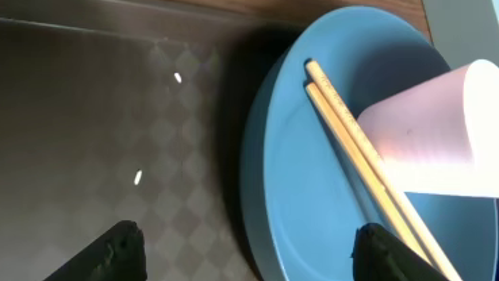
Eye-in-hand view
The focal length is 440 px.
Estimate how much forward motion is left before the fingertips come level with the dark brown serving tray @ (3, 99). [centimeters] Tell me briefly.
Something like 8.7 cm.
Sideways adjustment for the dark brown serving tray, in centimeters? Tell me briefly.
Just about 9.9 cm to the left.
